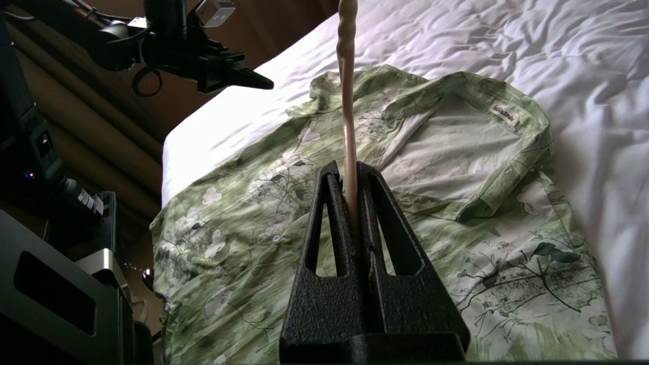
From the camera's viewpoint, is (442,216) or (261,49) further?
(261,49)

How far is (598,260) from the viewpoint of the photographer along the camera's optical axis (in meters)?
0.304

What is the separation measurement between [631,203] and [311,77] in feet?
1.967

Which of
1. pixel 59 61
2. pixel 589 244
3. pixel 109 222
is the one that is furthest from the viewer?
pixel 59 61

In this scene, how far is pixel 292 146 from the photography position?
2.046ft

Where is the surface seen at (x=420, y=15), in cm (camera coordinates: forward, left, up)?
(70.1, -20.1, 35.0)

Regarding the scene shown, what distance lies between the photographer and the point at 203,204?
63.1 centimetres

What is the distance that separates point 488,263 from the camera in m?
0.333

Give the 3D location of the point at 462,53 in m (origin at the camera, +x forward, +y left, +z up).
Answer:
(0.565, -0.233, 0.218)

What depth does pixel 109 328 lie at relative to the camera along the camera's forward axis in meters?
0.507

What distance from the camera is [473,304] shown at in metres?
0.324

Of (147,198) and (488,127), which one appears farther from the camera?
(147,198)

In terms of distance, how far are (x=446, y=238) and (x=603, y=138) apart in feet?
0.681

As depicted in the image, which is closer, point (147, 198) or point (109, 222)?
point (109, 222)

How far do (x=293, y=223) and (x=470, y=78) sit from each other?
33.0cm

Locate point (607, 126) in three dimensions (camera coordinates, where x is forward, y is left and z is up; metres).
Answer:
(0.380, -0.323, 0.064)

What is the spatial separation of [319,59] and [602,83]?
545 mm

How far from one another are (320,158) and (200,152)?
1.049ft

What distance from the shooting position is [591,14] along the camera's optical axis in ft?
1.601

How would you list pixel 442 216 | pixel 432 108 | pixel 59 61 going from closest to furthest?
pixel 442 216, pixel 432 108, pixel 59 61

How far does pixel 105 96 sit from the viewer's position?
139.9cm

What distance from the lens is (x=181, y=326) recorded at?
18.92 inches

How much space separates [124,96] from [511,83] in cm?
149.1
